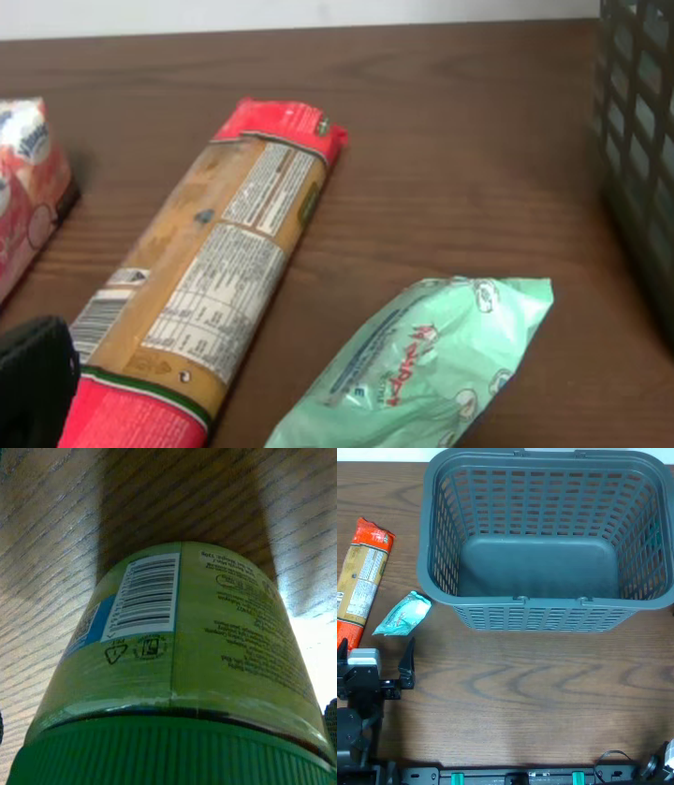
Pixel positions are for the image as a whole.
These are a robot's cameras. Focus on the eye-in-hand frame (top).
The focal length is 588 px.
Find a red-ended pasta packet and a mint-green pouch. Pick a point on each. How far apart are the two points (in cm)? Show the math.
Red-ended pasta packet: at (217, 278), depth ≈ 29.1 cm
Mint-green pouch: at (416, 371), depth ≈ 22.3 cm
Offset across the image ≈ 9.5 cm
Depth offset = 29.1 − 22.3 = 6.8 cm
Total distance = √(offset across the image² + depth offset²) = √(9.5² + 6.8²) = 11.7 cm
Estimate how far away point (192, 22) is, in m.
0.619
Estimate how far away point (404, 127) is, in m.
0.451
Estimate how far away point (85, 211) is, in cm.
38.9
